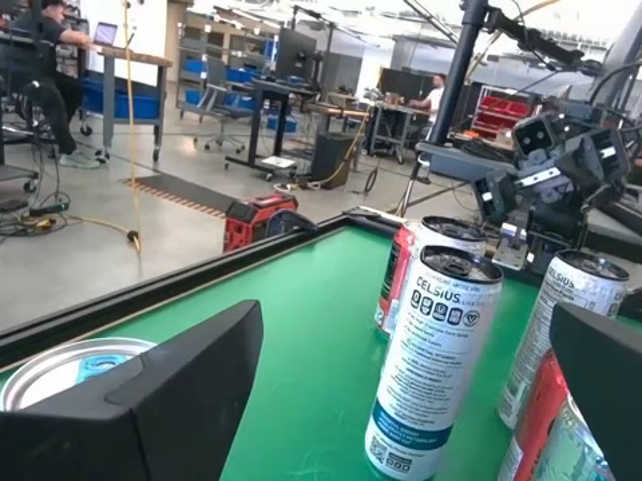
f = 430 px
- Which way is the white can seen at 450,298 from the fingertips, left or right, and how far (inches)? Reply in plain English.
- The lateral move that lines the hand up with the white can seen at 450,298 is 1.4 inches right.
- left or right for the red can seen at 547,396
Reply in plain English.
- Horizontally, the red can seen at 547,396 is offset from the gripper to the right.
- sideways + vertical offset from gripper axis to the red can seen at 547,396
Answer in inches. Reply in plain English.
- The sideways and vertical offset from the gripper's axis to the red can seen at 547,396 is 3.6 inches right and 4.4 inches down.
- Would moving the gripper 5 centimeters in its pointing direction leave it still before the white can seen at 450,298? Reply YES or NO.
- YES
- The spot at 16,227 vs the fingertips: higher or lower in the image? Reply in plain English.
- The spot at 16,227 is higher in the image.
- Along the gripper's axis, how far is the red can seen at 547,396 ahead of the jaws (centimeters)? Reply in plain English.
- In the gripper's forward direction, the gap from the tips to the red can seen at 547,396 measures 10.7 centimeters.
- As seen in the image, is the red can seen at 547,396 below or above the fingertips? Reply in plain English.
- In the image, the red can seen at 547,396 is below the fingertips.
